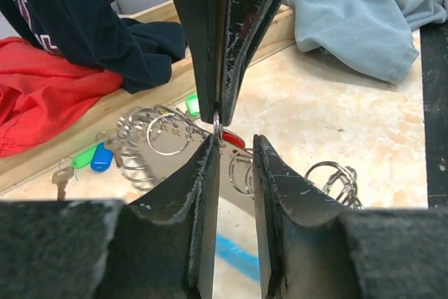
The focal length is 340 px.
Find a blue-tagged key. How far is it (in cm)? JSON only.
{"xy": [102, 159], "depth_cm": 39.4}
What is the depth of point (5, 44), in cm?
49.4
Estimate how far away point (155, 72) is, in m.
0.386
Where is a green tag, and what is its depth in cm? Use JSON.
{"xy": [83, 159], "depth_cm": 40.2}
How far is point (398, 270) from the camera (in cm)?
3.0
